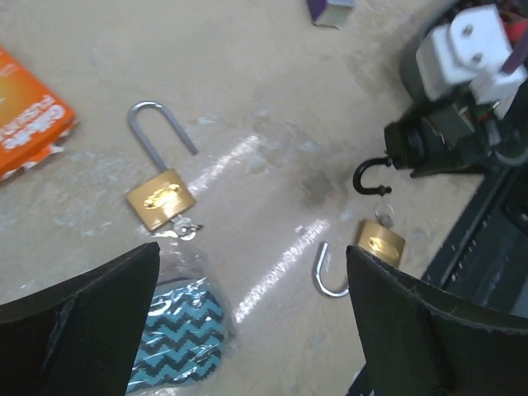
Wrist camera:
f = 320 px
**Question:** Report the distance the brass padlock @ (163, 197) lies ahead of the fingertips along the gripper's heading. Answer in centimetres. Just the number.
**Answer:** 14.2

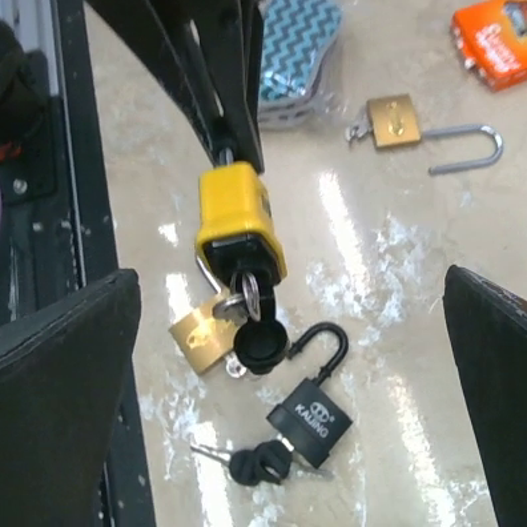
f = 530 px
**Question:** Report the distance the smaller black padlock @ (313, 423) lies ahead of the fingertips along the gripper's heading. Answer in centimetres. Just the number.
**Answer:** 5.7

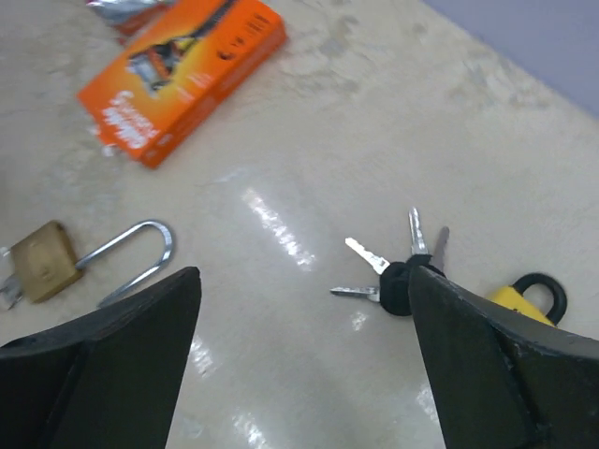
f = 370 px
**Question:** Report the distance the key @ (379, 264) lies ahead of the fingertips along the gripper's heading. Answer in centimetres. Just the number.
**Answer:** 6.9

